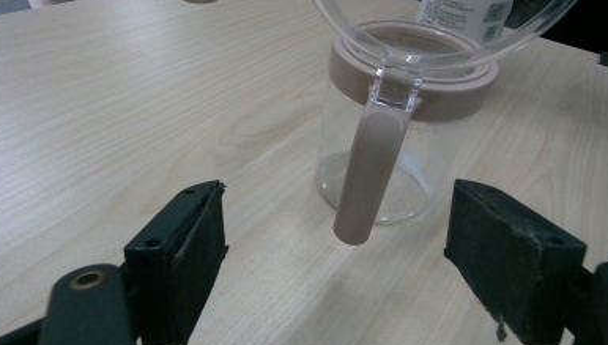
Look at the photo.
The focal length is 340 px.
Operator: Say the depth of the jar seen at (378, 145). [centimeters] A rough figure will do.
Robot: around 13 cm
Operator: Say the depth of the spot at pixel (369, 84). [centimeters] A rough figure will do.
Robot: around 15 cm
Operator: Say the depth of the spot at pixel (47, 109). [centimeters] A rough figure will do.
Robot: around 26 cm
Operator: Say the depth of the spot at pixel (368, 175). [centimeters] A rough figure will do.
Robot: around 14 cm
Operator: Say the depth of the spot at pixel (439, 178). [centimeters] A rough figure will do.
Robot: around 19 cm
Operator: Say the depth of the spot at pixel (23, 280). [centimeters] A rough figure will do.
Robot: around 16 cm
